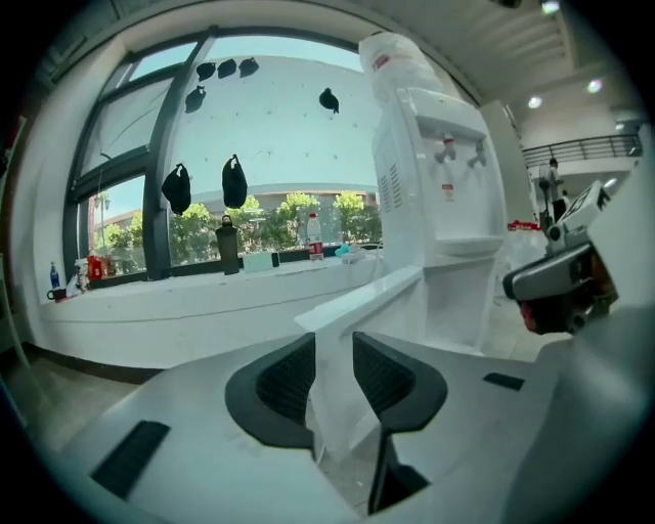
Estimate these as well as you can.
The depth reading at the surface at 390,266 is 52 cm.
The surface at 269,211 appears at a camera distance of 76 cm.
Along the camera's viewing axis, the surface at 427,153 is 28 cm out.
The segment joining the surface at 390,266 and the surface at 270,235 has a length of 60 cm.
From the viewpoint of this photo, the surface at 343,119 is 84 cm away.
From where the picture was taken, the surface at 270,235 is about 77 cm away.
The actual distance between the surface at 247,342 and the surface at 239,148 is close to 92 cm.
